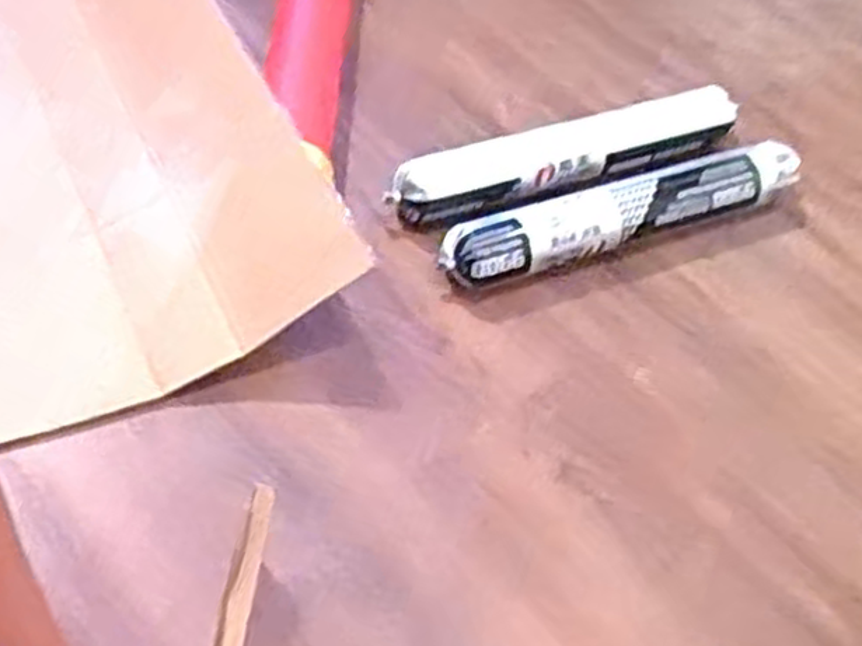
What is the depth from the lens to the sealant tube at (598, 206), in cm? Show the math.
Edge pixels: (438, 265), (799, 165)
Real span across the line of sight ≈ 26.8 cm
Span in the image = √((799 - 438)² + (265 - 165)²) = 375 px
Focal length ≈ 990 px
Depth = focal length · real span / span in the image = 990 · 26.8 / 375 = 70.8 cm
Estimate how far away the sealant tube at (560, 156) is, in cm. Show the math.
Edge pixels: (387, 203), (737, 115)
Real span across the line of sight ≈ 27.0 cm
Span in the image = √((737 - 387)² + (203 - 115)²) = 361 px
Depth = focal length · real span / span in the image = 990 · 27.0 / 361 = 74.0 cm
